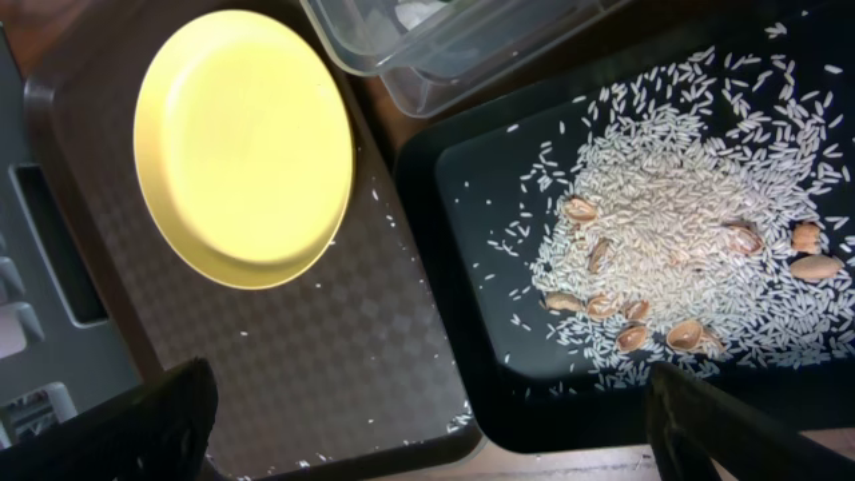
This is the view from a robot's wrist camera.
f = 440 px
What is the two-direction offset between the gripper axis and the black tray near (536,421)?
A) left: 6.8cm / up: 13.9cm
B) left: 6.8cm / down: 13.9cm
C) right: 6.8cm / down: 13.9cm
D) right: 6.8cm / up: 13.9cm
-> C
After a 20cm push forward along its pointing axis, is the end effector still shy of the black tray near (536,421)?
A) Yes
B) No
-> B
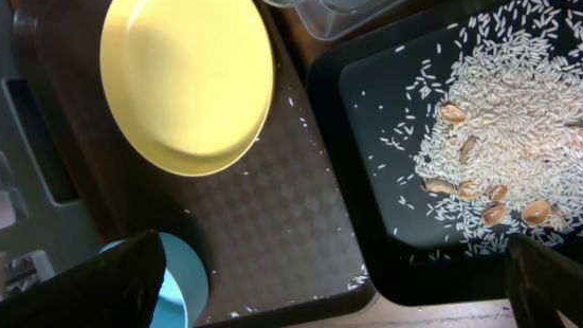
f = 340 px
What is the two-direction offset between the gripper axis and the light blue bowl near (182,294)?
A) right: 13.1cm / down: 18.2cm
B) left: 13.1cm / up: 18.2cm
C) left: 13.1cm / down: 18.2cm
D) right: 13.1cm / up: 18.2cm
-> C
After a 20cm push forward along its pointing axis, is the end effector still shy of the black tray near (418,281)?
A) No
B) Yes
-> A
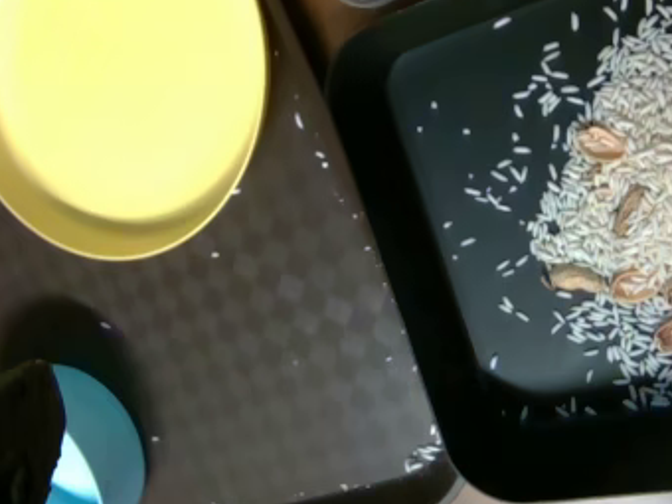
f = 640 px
What is the two-direction offset between the gripper axis and the light blue bowl near (101,467)?
A) right: 13.1cm / down: 18.2cm
B) left: 13.1cm / up: 18.2cm
C) left: 13.1cm / down: 18.2cm
D) right: 13.1cm / up: 18.2cm
-> C
After a 10cm push forward along its pointing axis, is the end effector still shy of the black tray near (429,58)?
A) Yes
B) No
-> A
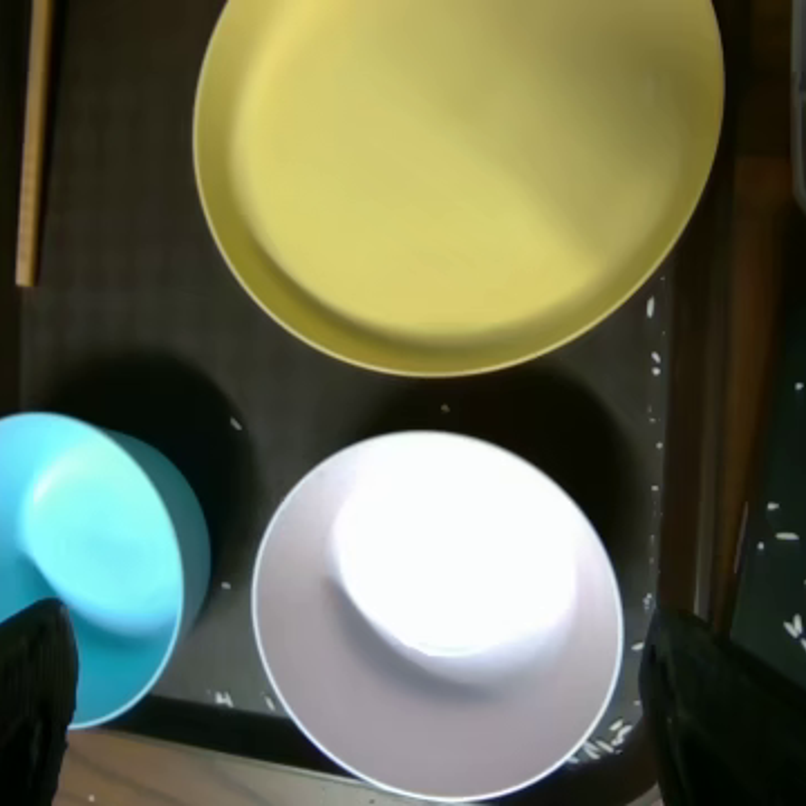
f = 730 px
After a 40cm push forward along its pointing axis, is the end effector still shy of the light blue bowl near (59,495)?
A) Yes
B) No
-> B
